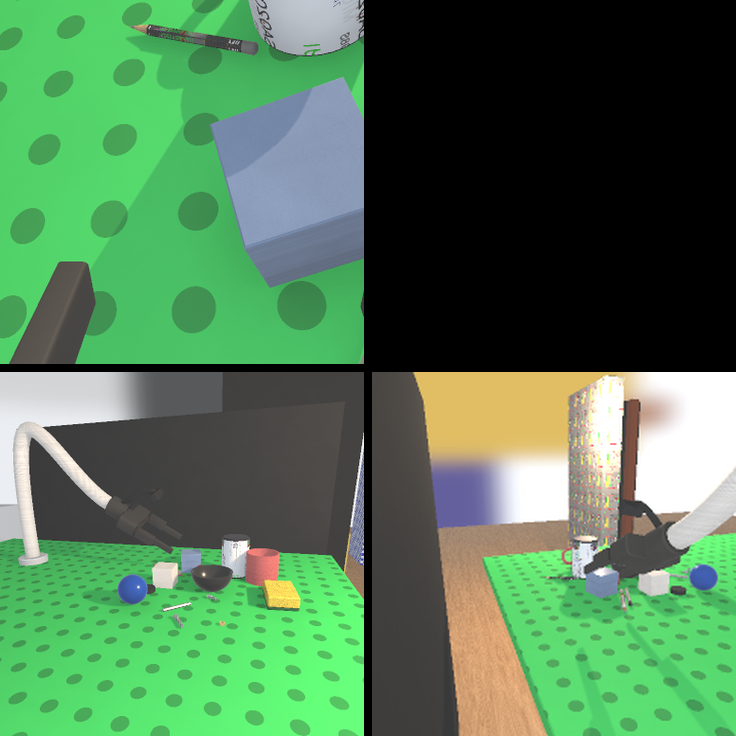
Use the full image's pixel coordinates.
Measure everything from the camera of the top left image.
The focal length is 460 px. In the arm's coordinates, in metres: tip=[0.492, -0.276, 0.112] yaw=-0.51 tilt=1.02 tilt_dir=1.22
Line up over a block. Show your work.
Block: at (307, 183)
Going straight down, the gripper lands at: (266, 324)
Offset right in the image ≈ 0.026 m
Offset up in the image ≈ 0.038 m
Image right, in the arm's axes = (cos(yaw), sin(yaw)) = (cos(-0.51), sin(-0.51)) = (0.873, -0.488)
Image up, in the arm's axes = (-sin(yaw), cos(yaw)) = (0.488, 0.873)
Move = offset right × image right + offset up × image up = 0.026 × (0.873, -0.488) + 0.038 × (0.488, 0.873) = (0.041, 0.020) m
New position = tip + move = (0.492, -0.276) + (0.041, 0.020) = (0.533, -0.256) m
Length of the move = √(0.041² + 0.020²) = 0.046 m
Lined up before the move (within 0.02 m)? 0.046 ≥ 0.02, so no
